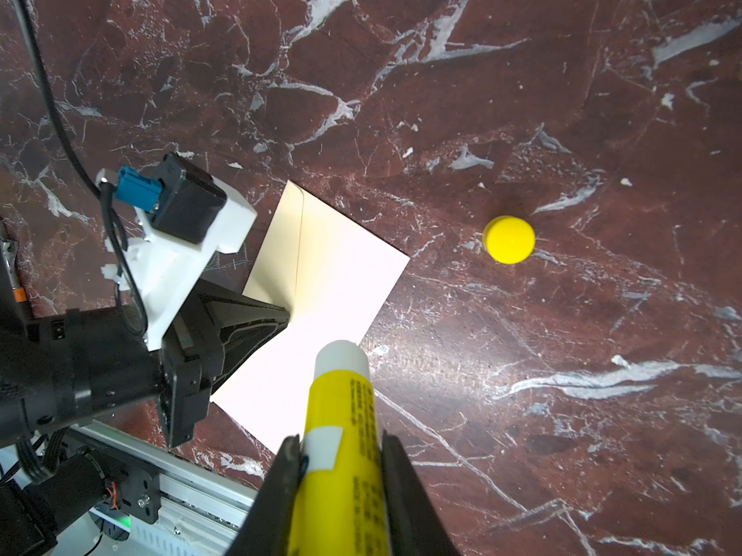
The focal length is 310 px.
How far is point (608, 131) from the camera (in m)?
0.17
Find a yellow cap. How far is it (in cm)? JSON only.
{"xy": [508, 240], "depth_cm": 17.5}
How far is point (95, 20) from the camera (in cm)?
26.1
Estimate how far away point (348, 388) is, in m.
0.10
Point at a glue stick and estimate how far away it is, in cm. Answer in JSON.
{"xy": [341, 414], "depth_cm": 9.5}
